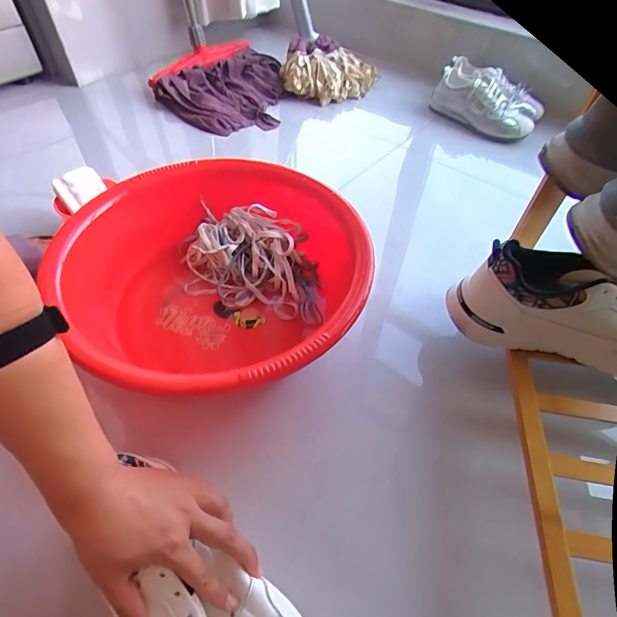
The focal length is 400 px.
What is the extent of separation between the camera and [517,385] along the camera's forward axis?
47.5 centimetres

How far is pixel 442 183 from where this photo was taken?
0.825 metres

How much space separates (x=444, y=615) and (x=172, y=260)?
1.798ft

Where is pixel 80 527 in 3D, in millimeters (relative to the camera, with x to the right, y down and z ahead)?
(-167, 160, 291)

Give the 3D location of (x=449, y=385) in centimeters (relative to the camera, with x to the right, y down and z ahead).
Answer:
(18.8, 10.3, 52.9)

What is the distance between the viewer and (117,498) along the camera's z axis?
303mm

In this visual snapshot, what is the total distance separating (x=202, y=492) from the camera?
0.348 m

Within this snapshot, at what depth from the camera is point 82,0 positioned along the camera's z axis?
110.2cm

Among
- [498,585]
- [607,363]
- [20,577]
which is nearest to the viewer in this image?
[498,585]

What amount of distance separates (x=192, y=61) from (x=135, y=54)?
0.221 metres

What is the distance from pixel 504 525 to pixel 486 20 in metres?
1.143

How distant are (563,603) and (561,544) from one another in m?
0.044

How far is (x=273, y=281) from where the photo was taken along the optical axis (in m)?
0.581

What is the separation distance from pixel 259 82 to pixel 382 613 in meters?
1.117

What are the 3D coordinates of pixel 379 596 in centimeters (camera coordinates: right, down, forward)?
(6.9, 27.9, 38.4)

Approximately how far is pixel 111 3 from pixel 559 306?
1293 mm

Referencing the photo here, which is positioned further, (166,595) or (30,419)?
(166,595)

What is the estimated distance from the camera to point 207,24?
1.056 meters

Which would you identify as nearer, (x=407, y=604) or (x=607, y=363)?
(x=407, y=604)

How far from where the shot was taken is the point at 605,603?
37.4cm

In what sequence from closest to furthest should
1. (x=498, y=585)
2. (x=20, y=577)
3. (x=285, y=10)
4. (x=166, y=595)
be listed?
(x=166, y=595), (x=498, y=585), (x=20, y=577), (x=285, y=10)

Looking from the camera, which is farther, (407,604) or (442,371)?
(442,371)

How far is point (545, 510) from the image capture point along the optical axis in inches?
14.89
